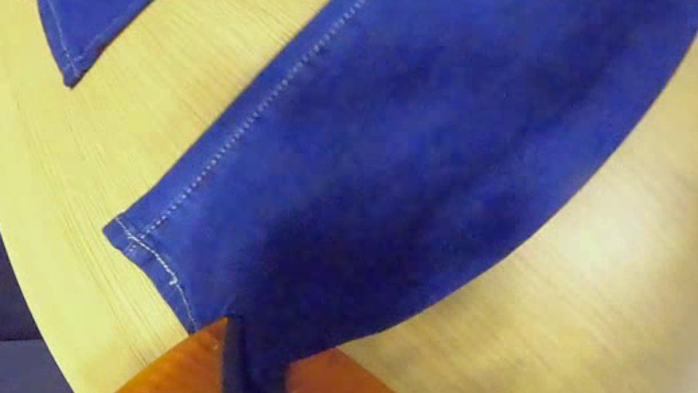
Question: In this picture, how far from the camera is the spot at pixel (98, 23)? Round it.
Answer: 9 in.

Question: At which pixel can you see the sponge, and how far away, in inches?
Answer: No sponge in this image.

